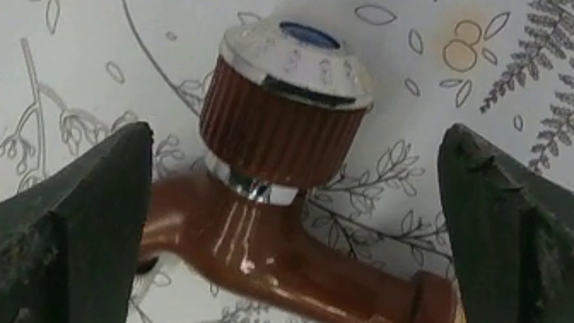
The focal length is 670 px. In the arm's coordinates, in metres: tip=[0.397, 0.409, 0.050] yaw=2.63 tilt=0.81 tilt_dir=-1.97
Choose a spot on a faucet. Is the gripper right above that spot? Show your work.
Faucet: at (289, 231)
Spot straight below the gripper: (293, 141)
Error right in the image ≈ -0.003 m
Error up in the image ≈ -0.026 m
Image right, in the arm's axes = (cos(yaw), sin(yaw)) = (cos(2.63), sin(2.63)) = (-0.872, 0.490)
Image up, in the arm's axes = (-sin(yaw), cos(yaw)) = (-0.490, -0.872)
Move = error right · image right + error up · image up = -0.003 · (-0.872, 0.490) + (-0.026) · (-0.490, -0.872) = (0.015, 0.021) m
New position = tip + move = (0.397, 0.409) + (0.015, 0.021) = (0.412, 0.430) m
Length of the move = √(0.015² + 0.021²) = 0.026 m
Lined up (within 0.02 m)? 0.026 ≥ 0.02, so no
